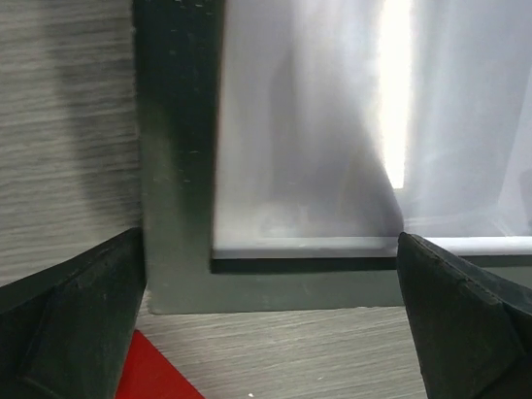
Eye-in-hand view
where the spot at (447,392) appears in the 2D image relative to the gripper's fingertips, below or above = below
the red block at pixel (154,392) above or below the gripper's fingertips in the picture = below
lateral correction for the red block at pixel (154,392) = left
